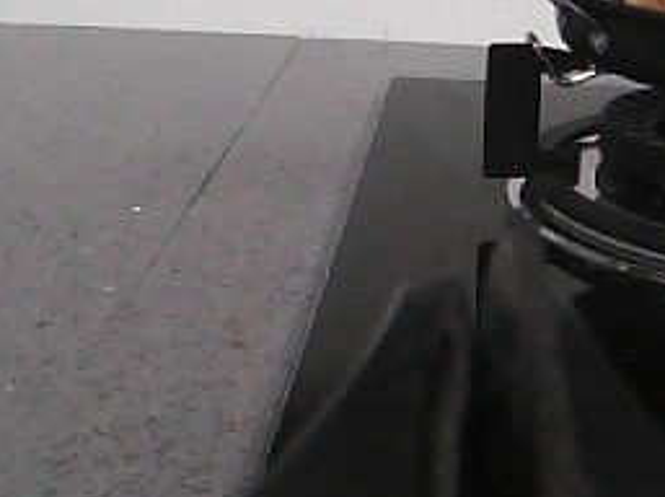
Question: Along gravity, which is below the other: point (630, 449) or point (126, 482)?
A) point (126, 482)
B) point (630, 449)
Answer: A)

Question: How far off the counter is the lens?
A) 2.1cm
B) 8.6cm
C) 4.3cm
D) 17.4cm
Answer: D)

